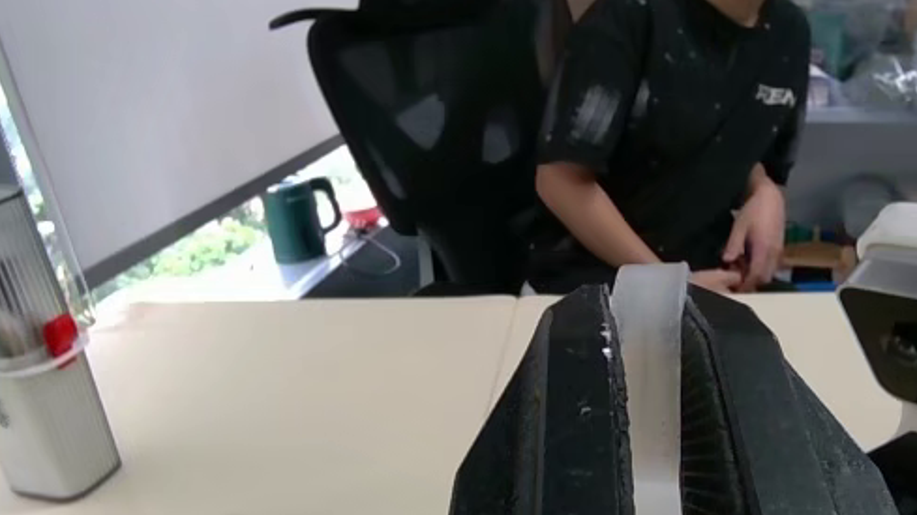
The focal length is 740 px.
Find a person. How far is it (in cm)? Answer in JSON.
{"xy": [689, 100], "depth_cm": 101.3}
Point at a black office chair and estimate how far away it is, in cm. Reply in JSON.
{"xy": [424, 81], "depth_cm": 107.6}
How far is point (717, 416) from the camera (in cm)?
7.1
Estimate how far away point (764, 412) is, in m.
0.069
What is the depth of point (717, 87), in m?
1.021
